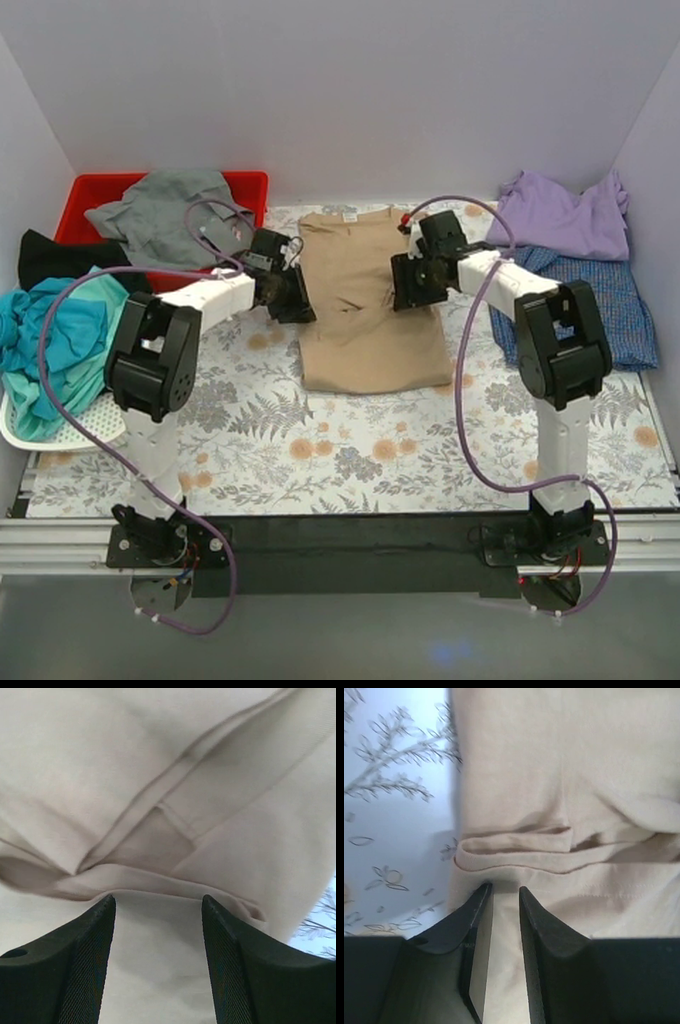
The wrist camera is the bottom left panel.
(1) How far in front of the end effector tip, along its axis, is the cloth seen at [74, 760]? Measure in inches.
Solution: The cloth seen at [74, 760] is 2.4 in ahead.
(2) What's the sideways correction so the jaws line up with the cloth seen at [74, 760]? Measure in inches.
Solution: Approximately 1.8 in to the left.
